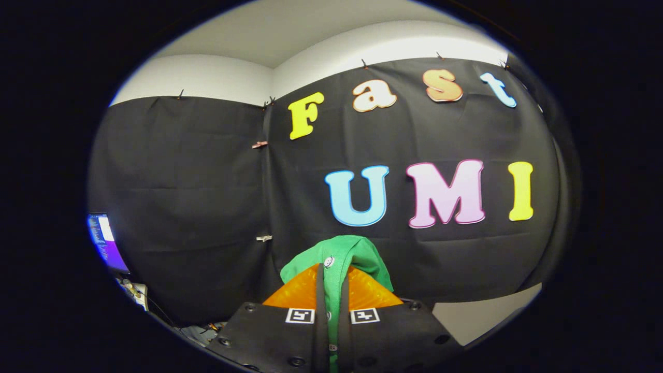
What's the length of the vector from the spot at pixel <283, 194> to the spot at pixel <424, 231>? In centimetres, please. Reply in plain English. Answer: Straight-line distance, the spot at pixel <283, 194> to the spot at pixel <424, 231>: 86.2 centimetres.
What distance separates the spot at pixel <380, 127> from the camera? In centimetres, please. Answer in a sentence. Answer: The spot at pixel <380, 127> is at a depth of 76.2 centimetres.
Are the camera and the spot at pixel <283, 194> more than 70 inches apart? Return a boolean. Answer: False
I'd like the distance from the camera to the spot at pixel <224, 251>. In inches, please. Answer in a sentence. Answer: Along the camera's viewing axis, the spot at pixel <224, 251> is 31.8 inches out.
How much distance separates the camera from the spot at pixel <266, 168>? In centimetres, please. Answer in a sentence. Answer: The spot at pixel <266, 168> has a depth from the camera of 111.9 centimetres.
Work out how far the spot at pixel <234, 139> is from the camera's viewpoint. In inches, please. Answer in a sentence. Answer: The distance from the camera to the spot at pixel <234, 139> is 38.3 inches.
